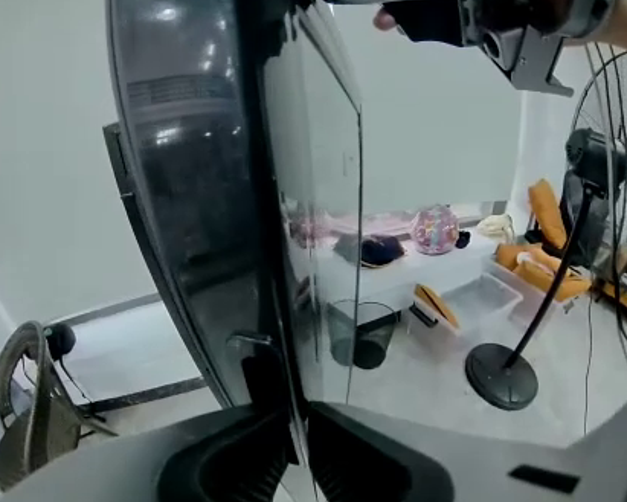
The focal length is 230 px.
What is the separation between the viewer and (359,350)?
1.009m

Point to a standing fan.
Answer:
(595, 159)

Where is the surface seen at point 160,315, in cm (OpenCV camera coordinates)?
(-66.9, 26.2, 85.4)

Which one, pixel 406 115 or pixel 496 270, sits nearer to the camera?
pixel 406 115

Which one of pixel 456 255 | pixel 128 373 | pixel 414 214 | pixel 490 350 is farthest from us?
pixel 414 214

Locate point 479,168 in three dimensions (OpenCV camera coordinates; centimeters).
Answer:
(112.4, -59.5, 138.9)

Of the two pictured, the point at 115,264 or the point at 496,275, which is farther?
the point at 496,275

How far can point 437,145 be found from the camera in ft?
3.860

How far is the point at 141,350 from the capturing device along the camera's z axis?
0.708 meters

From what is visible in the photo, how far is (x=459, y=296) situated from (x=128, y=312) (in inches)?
72.61

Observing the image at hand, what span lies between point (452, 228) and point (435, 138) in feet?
1.625

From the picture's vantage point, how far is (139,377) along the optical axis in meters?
0.736

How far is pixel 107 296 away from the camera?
795 millimetres

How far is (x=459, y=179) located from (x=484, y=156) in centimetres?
30.5

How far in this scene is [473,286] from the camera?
1.394 m

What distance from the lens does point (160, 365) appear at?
30.08 inches

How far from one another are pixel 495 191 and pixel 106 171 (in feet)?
7.625

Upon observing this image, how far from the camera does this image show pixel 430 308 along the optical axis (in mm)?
976
